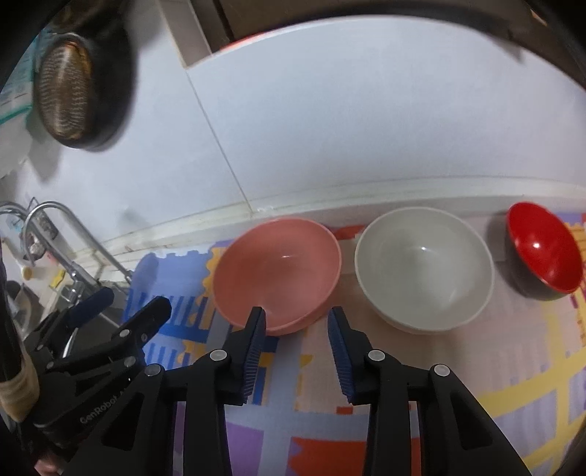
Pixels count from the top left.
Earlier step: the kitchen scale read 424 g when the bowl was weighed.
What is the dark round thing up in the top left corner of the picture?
It looks like a dark pan hanging against the wall.
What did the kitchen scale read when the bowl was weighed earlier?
The scale read 424 g.
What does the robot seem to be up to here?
It seems to be reaching its gripper toward the bowls on the counter, perhaps to pick one up.
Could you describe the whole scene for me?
A black gripper is held over a counter with a colourful blue, yellow and purple patterned surface, where pink, white and red bowls sit in a row. Behind them is a pale wall, with a curved metal faucet on the left and a dark pan above it. Another black mechanical part reaches in from the left side.
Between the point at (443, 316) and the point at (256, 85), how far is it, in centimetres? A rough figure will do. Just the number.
28
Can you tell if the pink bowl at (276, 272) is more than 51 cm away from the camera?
nope
